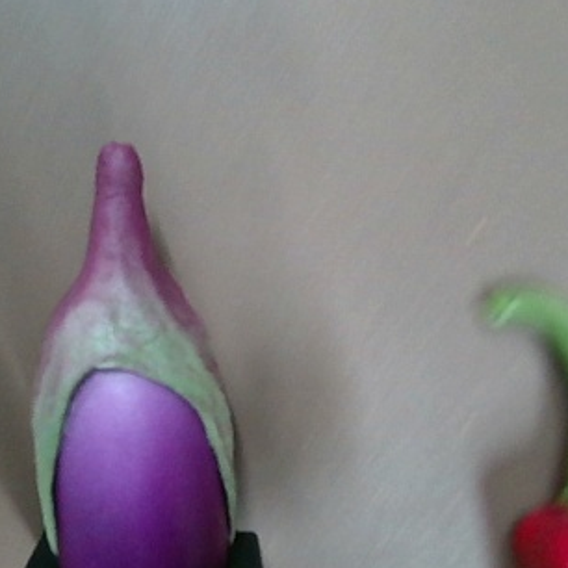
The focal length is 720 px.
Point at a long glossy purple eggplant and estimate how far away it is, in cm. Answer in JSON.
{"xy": [134, 435], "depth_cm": 12.1}
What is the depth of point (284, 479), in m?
0.166
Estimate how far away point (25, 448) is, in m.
0.166
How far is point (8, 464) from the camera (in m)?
0.167
